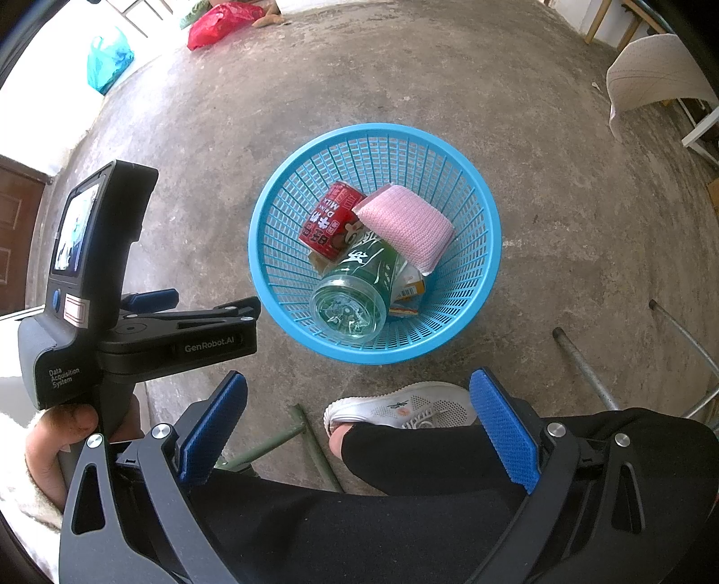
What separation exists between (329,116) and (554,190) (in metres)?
0.50

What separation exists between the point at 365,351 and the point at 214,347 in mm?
147

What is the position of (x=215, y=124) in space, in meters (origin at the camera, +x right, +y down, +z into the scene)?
(-0.373, -0.461, 0.567)

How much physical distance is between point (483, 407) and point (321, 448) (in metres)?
0.43

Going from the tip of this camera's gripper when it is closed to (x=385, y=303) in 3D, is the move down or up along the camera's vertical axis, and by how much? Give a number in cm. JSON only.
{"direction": "up", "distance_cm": 3.1}

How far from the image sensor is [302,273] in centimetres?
35.4

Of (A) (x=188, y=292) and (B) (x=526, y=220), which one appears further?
(A) (x=188, y=292)

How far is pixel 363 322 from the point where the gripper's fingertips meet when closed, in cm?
11.1

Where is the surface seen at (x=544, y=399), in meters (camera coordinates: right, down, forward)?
(0.346, 0.187, 0.395)

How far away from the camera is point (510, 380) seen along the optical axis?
41.1 cm

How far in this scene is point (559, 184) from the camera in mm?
422

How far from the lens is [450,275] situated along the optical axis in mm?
342

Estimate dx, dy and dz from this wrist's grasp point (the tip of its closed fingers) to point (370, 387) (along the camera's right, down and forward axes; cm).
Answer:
(2.5, 11.4, 31.8)

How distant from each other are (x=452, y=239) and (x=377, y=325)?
0.16 m

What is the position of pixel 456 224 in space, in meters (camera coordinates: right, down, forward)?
(0.124, -0.089, 0.315)

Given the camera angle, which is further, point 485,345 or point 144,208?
point 485,345

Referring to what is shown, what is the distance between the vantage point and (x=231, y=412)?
0.328ft

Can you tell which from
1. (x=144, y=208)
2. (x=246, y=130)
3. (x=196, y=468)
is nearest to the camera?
(x=196, y=468)

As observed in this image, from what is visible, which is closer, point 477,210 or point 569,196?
point 477,210

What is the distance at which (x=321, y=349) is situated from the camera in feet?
0.81

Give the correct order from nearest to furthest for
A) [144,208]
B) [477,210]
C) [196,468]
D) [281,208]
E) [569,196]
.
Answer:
[196,468] → [144,208] → [477,210] → [281,208] → [569,196]

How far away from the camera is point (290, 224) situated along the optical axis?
12.78 inches

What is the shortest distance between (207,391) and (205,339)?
48.0 cm

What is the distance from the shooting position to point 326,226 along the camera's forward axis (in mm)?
310

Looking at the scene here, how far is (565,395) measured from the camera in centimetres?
38.7

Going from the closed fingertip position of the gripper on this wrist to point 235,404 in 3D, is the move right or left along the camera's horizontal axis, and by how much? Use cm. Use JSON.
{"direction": "left", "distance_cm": 5.2}

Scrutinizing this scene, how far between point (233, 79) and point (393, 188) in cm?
71.5
